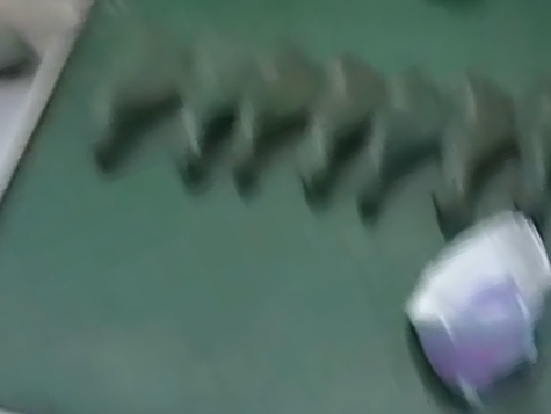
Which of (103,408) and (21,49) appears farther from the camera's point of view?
(21,49)

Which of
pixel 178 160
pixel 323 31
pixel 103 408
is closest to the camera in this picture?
pixel 103 408

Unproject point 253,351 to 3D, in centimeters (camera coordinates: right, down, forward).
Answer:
(-2.2, 15.1, 86.2)

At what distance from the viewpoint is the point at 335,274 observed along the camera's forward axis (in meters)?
0.868

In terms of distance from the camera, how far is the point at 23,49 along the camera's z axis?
3.391 ft

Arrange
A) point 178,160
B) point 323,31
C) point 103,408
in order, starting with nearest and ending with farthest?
point 103,408 < point 178,160 < point 323,31

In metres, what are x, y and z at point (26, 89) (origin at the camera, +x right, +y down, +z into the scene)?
(-0.301, -0.143, 1.036)

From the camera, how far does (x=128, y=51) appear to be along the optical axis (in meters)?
1.027

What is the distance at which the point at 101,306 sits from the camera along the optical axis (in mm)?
892

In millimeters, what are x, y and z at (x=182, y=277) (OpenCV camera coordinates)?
(-98, 76, 898)

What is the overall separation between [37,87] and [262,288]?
1.272 feet

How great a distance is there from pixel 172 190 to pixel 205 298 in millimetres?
139

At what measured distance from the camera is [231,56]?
0.994 meters

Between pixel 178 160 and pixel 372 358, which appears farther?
pixel 178 160

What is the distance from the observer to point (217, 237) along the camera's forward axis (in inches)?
35.75

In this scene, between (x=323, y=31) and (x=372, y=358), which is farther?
(x=323, y=31)

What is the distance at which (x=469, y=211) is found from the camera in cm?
88.7

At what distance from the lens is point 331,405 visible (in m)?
0.836

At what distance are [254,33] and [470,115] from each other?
0.302 m

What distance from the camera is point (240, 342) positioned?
0.867 m

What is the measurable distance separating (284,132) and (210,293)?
0.650ft

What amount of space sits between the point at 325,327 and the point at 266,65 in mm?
327

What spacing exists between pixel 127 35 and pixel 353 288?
43.8cm
